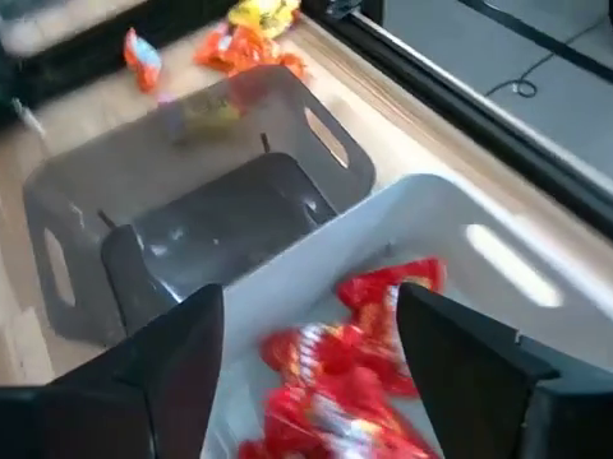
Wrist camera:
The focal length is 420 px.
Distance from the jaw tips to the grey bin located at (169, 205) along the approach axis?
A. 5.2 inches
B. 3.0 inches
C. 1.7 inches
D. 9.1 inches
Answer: D. 9.1 inches
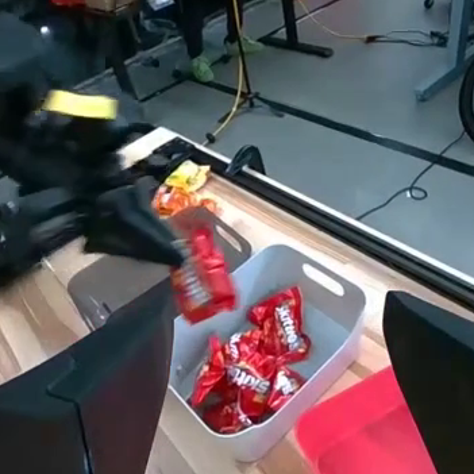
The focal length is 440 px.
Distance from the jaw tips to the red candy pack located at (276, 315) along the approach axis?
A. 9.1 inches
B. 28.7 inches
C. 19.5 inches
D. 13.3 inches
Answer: D. 13.3 inches
